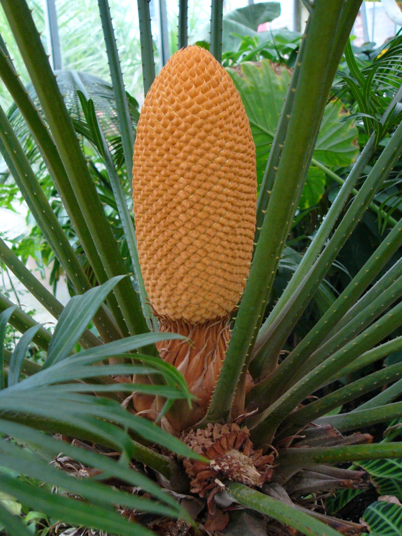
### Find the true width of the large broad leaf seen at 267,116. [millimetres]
It's about 347 mm across.

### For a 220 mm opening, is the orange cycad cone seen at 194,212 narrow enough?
yes

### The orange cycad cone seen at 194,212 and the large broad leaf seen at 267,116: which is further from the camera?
The large broad leaf is further.

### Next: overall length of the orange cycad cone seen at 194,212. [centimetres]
Around 52.2 cm long.

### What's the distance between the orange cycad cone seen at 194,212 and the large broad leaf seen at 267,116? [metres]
Around 0.657 m, point to point.

